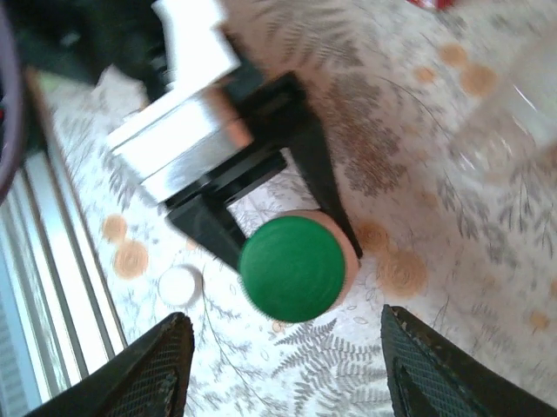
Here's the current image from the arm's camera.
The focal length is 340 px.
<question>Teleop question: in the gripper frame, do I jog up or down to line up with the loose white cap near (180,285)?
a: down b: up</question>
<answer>a</answer>
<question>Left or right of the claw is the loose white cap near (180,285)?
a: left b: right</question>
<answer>a</answer>
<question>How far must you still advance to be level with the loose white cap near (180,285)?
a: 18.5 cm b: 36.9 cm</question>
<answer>a</answer>
